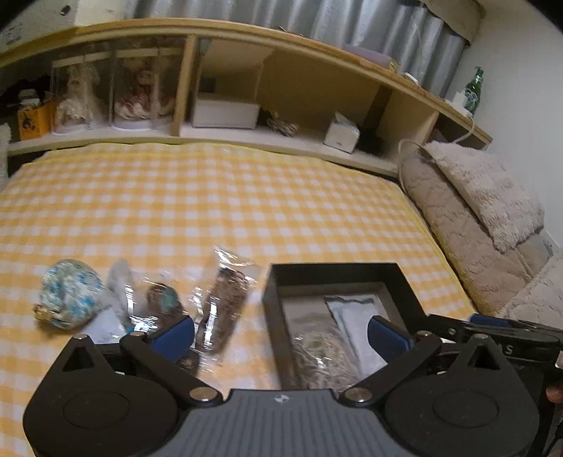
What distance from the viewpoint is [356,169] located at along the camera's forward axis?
72.2 centimetres

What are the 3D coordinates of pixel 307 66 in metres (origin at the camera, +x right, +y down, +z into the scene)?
(0.080, -0.591, 0.658)

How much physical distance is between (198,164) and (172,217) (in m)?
0.165

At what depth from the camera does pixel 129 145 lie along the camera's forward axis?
48.9 cm

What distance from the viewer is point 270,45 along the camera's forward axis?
445 mm

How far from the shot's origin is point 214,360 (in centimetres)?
27.2

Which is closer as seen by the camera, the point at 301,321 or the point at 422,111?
the point at 301,321

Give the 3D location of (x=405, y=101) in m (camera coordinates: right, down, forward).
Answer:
(0.424, -0.532, 0.707)

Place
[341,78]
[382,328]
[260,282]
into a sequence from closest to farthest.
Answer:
1. [382,328]
2. [260,282]
3. [341,78]

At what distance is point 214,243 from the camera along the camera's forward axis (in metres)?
0.384

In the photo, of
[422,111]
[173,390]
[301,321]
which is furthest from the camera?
[422,111]

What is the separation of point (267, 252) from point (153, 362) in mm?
332

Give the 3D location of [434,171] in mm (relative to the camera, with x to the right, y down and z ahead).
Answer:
(441, -246, 632)

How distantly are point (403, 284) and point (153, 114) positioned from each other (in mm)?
645

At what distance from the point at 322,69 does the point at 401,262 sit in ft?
2.123

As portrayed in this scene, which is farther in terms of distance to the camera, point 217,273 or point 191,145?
point 191,145

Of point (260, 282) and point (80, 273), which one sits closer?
point (80, 273)

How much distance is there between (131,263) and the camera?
312 mm

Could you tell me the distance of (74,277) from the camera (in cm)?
23.2

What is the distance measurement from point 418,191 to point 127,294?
0.713 metres

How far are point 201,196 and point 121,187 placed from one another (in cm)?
15.2

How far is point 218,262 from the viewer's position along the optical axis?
0.362 meters

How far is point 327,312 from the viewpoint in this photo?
13.99 inches
